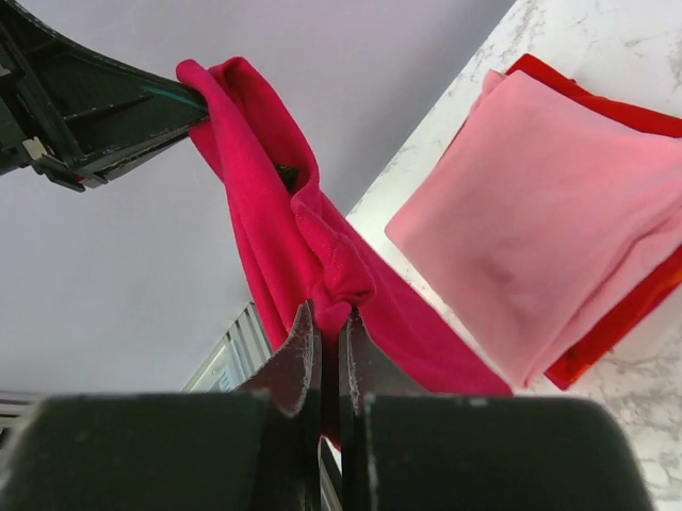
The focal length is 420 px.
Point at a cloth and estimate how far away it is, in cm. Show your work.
Pixel: (548, 210)
Opposite edges: (440, 295), (622, 124)
Size in the image = sqrt((622 - 440)^2 + (295 - 124)^2) = 250 px
Actual size: about 19.4 cm
Distance = focal length * actual size / size in the image = 420 * 19.4 / 250 = 32.6 cm
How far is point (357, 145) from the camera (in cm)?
62.5
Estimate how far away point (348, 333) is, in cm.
11.3
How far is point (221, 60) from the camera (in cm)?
47.8
